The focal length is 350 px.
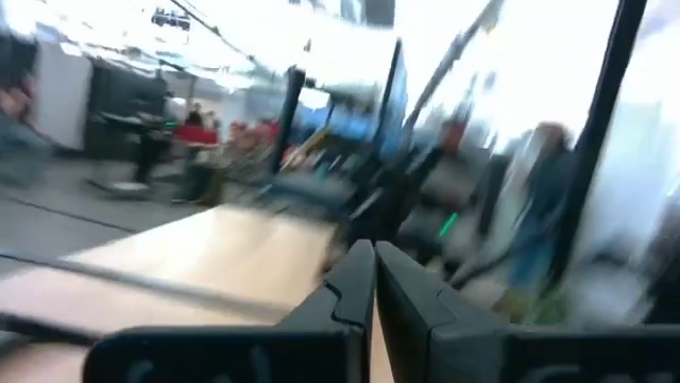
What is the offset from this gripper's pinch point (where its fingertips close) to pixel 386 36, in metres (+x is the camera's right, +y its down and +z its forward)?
(0.347, -1.321, 2.718)

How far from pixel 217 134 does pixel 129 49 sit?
3.422ft

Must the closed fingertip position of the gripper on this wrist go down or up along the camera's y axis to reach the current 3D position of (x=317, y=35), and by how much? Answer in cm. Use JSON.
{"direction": "up", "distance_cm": 135.7}

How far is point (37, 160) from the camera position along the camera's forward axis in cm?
278.6

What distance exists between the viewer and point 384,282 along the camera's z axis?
8.6cm

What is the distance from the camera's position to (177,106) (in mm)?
3005

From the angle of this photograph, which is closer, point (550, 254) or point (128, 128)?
point (550, 254)

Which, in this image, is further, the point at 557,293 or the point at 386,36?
the point at 386,36

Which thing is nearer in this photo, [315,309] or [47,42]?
[315,309]

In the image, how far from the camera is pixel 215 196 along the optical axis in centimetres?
305.1

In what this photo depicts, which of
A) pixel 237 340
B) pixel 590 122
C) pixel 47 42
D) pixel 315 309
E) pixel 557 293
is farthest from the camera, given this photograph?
pixel 47 42

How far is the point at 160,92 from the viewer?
9.583 feet

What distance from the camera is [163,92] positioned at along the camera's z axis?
2.93 meters

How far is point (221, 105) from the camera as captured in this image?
3.12 meters

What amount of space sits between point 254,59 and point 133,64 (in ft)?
3.49

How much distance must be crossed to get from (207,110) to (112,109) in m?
0.76

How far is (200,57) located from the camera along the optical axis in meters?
3.04

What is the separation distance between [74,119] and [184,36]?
1.16 m

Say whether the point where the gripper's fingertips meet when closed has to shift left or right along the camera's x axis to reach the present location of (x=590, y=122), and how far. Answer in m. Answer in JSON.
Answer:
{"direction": "right", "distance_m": 0.357}

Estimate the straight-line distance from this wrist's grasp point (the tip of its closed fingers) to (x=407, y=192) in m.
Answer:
0.72

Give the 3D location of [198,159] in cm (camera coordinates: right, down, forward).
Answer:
(-127.6, -31.4, 302.7)

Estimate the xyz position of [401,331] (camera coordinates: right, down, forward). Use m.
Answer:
(0.013, 0.030, 0.075)

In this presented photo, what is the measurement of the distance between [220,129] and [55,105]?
1.31 m

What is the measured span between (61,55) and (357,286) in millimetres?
3720

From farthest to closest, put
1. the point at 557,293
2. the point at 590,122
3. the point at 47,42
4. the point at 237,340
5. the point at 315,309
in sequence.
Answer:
1. the point at 47,42
2. the point at 557,293
3. the point at 590,122
4. the point at 315,309
5. the point at 237,340

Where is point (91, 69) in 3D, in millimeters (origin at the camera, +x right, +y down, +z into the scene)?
(-2086, -1038, 2828)

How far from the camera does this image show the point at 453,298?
0.07 meters
